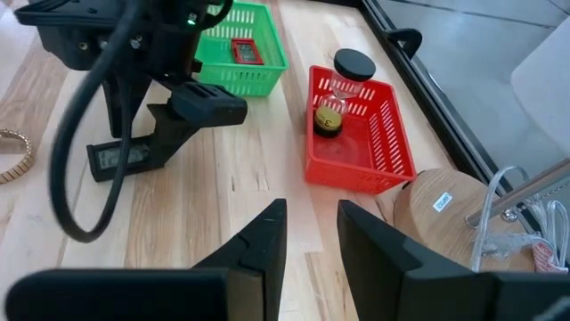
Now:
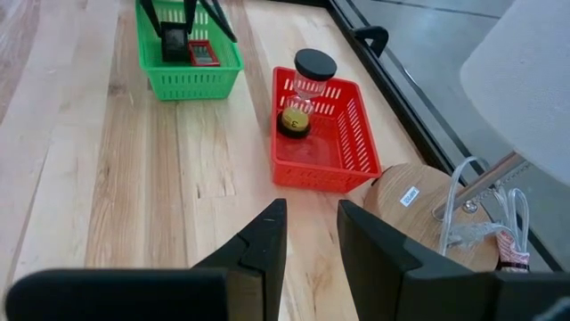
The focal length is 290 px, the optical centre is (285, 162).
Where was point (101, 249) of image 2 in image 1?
[141, 233]
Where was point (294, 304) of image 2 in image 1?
[324, 302]
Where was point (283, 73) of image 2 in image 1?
[319, 72]
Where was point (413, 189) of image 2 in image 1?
[446, 195]
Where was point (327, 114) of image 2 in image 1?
[359, 115]
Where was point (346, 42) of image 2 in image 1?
[378, 43]
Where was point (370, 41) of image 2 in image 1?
[402, 43]
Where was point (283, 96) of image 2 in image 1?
[316, 95]
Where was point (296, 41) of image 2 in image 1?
[328, 41]
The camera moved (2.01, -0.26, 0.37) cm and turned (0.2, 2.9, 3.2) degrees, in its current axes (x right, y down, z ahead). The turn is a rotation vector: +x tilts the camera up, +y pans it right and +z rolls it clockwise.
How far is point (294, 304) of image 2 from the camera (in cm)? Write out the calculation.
Same point in image 1: (324, 302)
Lens distortion: small
Corrected for the turn = (324, 302) rotated by (-0.2, -2.9, -3.2) degrees = (317, 300)
Parallax in x = 317 − 294 = 23 px
Pixels from centre = 317 − 285 = 32 px
Depth = (focal length × move right − pixels from centre × move ahead) ÷ parallax = (290 × 2.01 − 32 × 0.37) ÷ 23 = (582.9 − 11.84) ÷ 23 = 571.06 ÷ 23 = 24.8 cm
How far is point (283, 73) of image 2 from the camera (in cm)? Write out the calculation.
Same point in image 1: (319, 72)
Lens distortion: small
Corrected for the turn = (319, 72) rotated by (-0.2, -2.9, -3.2) degrees = (299, 72)
Parallax in x = 299 − 283 = 16 px
Pixels from centre = 299 − 285 = 14 px
Depth = (focal length × move right − pixels from centre × move ahead) ÷ parallax = (290 × 2.01 − 14 × 0.37) ÷ 16 = (582.9 − 5.18) ÷ 16 = 577.72 ÷ 16 = 36.1 cm
